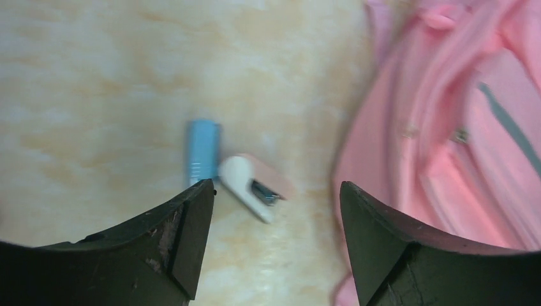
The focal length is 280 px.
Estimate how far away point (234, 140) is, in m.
0.25
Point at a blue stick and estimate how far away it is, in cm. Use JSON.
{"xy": [203, 150], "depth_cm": 22.4}
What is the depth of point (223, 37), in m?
0.26
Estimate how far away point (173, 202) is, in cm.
11.0
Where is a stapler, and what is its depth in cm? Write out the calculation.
Location: (255, 188)
Edge pixels: (227, 158), (276, 201)
Apparent span = √((276 − 227)² + (201 − 158)²) = 65 px
Actual span ≈ 5.6 cm
Distance from the camera = focal length × actual span ÷ apparent span = 280 × 5.6 ÷ 65 = 24.1 cm
